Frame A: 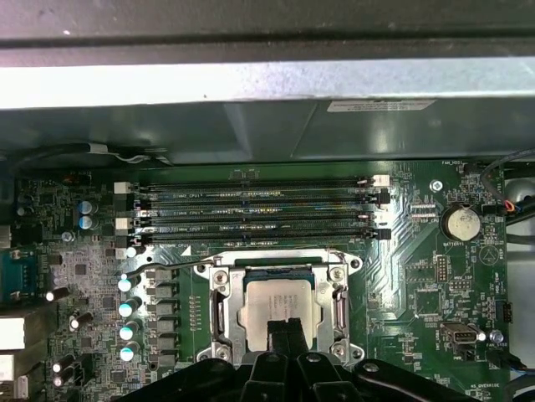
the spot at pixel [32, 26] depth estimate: 54 mm
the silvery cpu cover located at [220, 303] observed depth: 199 mm
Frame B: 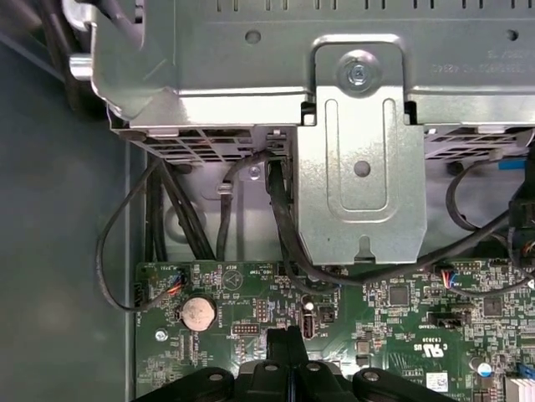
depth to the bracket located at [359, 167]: 125 mm
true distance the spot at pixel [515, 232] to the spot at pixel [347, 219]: 154 mm
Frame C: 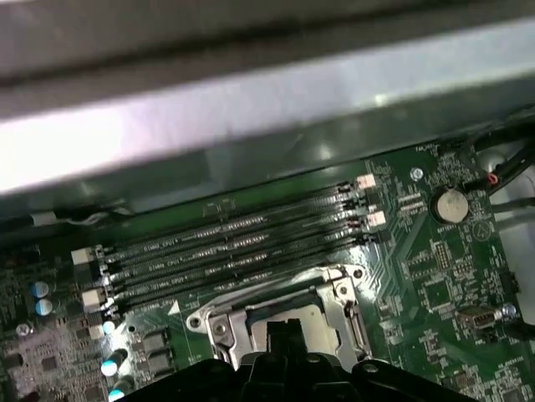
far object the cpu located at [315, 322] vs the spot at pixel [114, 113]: the cpu located at [315, 322]
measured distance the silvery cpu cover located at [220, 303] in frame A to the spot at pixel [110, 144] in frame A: 108 mm
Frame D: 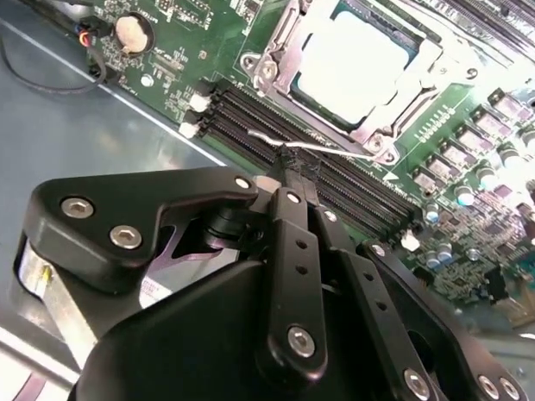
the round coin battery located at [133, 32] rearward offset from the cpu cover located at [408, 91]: 26 mm
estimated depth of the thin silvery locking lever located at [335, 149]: 198 mm
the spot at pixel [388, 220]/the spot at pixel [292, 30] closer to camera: the spot at pixel [292, 30]
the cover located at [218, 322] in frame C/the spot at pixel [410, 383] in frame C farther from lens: the cover located at [218, 322] in frame C
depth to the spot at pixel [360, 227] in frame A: 201 mm
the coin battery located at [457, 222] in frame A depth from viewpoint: 199 mm
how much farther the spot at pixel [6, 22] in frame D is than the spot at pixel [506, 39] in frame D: 67 mm
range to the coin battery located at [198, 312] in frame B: 198 mm
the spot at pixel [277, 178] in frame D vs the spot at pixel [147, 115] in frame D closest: the spot at pixel [277, 178] in frame D
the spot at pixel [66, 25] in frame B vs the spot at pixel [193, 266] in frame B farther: the spot at pixel [193, 266] in frame B
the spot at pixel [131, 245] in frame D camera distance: 70 mm
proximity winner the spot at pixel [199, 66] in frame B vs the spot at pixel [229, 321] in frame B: the spot at pixel [199, 66] in frame B
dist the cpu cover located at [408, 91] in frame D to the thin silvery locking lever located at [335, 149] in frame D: 51 mm
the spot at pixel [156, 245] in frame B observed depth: 219 mm
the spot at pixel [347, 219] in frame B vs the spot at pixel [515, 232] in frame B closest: the spot at pixel [347, 219] in frame B
